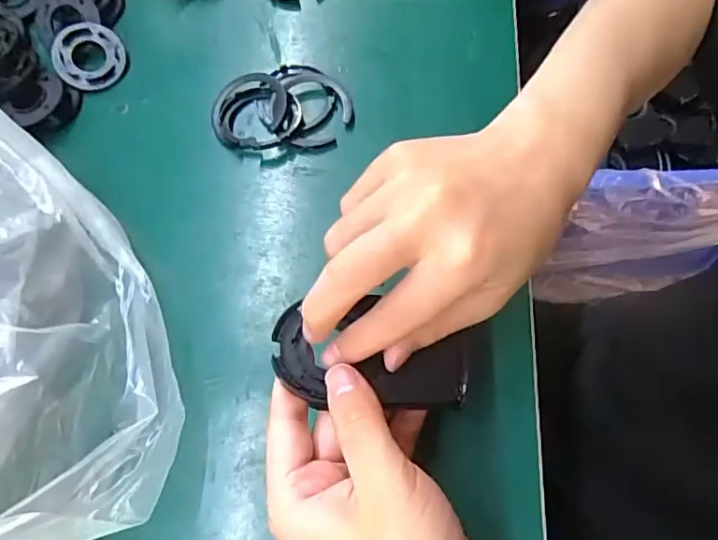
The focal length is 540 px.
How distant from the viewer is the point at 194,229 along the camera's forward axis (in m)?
0.332

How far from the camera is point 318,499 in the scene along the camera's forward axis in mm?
207

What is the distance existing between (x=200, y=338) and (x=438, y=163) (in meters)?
0.164

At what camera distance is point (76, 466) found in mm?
253

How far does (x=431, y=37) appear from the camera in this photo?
0.381 m

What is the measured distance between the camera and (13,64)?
0.371m

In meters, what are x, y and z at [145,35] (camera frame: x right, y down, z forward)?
(-0.146, -0.159, 0.394)

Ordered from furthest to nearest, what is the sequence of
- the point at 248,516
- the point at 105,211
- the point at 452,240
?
the point at 105,211
the point at 248,516
the point at 452,240

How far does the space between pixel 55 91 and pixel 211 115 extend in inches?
3.94

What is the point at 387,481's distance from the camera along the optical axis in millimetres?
195

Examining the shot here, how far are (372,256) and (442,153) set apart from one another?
62mm

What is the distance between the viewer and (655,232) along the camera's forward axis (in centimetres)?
71.2

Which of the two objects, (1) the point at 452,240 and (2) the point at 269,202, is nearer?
(1) the point at 452,240

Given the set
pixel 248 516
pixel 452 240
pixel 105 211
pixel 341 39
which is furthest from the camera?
pixel 341 39

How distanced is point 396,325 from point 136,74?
0.272 meters

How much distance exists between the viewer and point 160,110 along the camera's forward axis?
370 mm

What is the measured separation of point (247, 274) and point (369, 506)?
0.550ft

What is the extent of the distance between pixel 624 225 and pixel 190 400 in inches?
24.35

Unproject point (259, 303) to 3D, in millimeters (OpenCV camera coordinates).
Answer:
(-57, 20, 313)

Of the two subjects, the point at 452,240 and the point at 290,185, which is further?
the point at 290,185

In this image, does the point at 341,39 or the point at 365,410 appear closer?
the point at 365,410

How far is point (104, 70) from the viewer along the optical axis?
37.7 cm

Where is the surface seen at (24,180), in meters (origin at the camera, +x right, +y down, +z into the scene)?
(-0.180, -0.047, 0.308)
